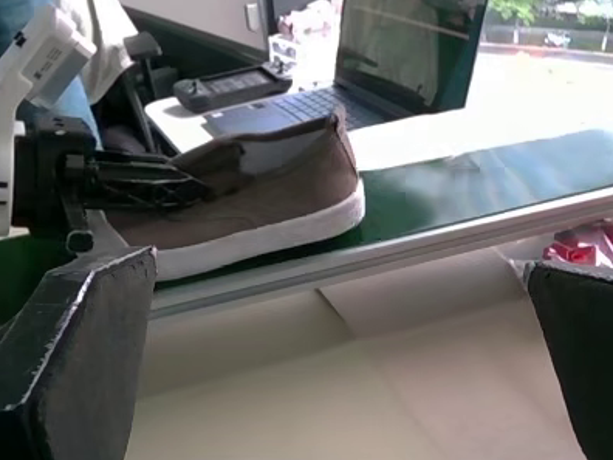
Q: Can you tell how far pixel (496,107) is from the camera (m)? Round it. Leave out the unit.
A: 0.66
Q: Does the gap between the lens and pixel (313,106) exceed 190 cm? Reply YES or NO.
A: NO
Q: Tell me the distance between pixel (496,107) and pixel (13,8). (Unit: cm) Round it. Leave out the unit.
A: 54
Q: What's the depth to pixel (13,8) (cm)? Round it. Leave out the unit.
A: 66
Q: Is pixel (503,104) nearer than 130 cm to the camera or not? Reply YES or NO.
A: YES
